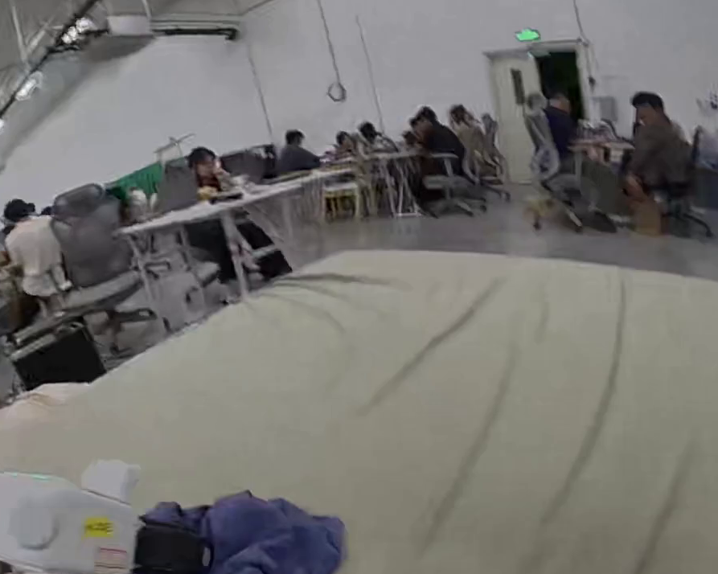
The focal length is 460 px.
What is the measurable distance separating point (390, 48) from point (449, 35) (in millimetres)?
1049

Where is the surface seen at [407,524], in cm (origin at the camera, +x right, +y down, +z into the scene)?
(6.2, 26.0, 46.3)

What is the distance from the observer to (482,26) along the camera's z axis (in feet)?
20.95

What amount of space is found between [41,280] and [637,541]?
3476mm

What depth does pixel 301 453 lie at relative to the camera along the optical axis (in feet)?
2.03

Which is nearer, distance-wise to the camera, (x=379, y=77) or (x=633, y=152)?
(x=633, y=152)

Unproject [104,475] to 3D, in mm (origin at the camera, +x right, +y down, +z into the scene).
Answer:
(-224, 160, 335)

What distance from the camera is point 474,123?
210.53 inches

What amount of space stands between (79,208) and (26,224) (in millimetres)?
457

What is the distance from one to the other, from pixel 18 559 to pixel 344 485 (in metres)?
0.40

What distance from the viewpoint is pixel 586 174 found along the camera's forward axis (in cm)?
372.3

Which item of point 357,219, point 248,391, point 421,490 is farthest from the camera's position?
point 357,219

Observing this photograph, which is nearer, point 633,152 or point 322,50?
point 633,152

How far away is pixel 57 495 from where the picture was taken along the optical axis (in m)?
0.24

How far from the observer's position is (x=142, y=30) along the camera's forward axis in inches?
221.95

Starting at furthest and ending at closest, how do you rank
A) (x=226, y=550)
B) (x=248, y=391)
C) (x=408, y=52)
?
(x=408, y=52), (x=248, y=391), (x=226, y=550)

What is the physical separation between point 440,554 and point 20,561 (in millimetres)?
397

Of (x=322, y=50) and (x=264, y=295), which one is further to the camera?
(x=322, y=50)

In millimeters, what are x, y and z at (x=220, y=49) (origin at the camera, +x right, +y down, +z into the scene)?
(-2651, -5265, 8914)

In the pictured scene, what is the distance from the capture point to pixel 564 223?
13.561 ft

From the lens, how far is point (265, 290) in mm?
1449

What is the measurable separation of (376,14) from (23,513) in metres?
8.44

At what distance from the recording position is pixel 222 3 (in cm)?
843.9
